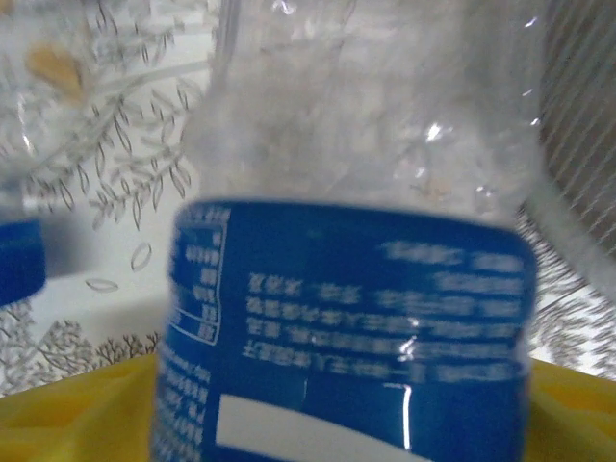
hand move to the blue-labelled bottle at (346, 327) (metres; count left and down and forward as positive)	[-0.003, -0.036, -0.027]
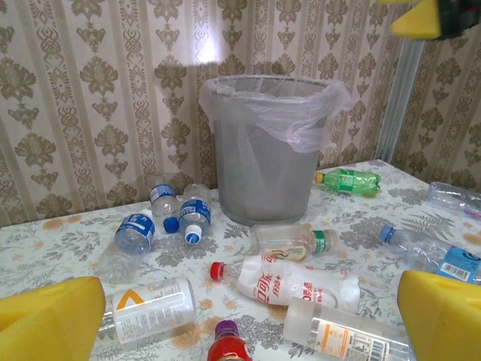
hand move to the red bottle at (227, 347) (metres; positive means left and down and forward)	[+0.021, +0.256, +0.155]
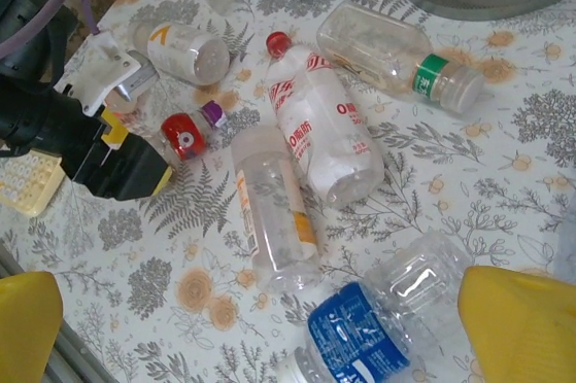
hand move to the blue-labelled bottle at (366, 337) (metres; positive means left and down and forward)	[-0.073, +0.162, +0.114]
